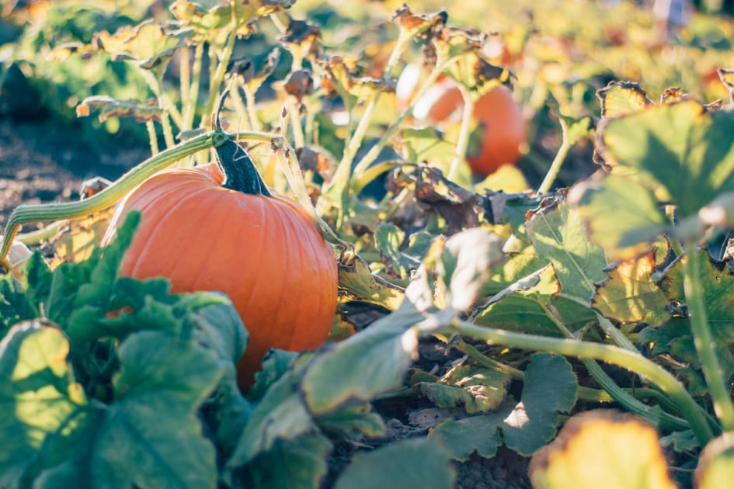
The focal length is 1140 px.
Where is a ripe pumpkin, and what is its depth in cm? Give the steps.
Position in the image: (235, 251)
Edges: (147, 181), (328, 327)
Apparent size = √((328 − 147)² + (327 − 181)²) = 233 px
Physical size ≈ 26.6 cm
Distance from the camera = focal length × physical size ÷ apparent size = 1140 × 26.6 ÷ 233 = 130.1 cm
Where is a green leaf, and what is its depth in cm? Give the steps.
Position in the image: (518, 417)
Edges: (451, 454), (575, 378)
Apparent size = √((575 − 451)² + (454 − 378)²) = 145 px
Physical size ≈ 16.1 cm
Distance from the camera = focal length × physical size ÷ apparent size = 1140 × 16.1 ÷ 145 = 126.6 cm
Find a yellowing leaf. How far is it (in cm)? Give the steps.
Position in the image: (632, 293)
Edges: (605, 270), (669, 317)
Apparent size = √((669 − 605)² + (317 − 270)²) = 79 px
Physical size ≈ 9.1 cm
Distance from the camera = focal length × physical size ÷ apparent size = 1140 × 9.1 ÷ 79 = 131.3 cm
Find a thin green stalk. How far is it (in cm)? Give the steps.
Position in the image: (599, 355)
Edges: (454, 320), (706, 417)
Apparent size = √((706 − 454)² + (417 − 320)²) = 270 px
Physical size ≈ 24.8 cm
Distance from the camera = focal length × physical size ÷ apparent size = 1140 × 24.8 ÷ 270 = 104.7 cm
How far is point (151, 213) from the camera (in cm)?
129.1
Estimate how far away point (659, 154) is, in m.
1.018
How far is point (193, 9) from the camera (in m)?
1.506
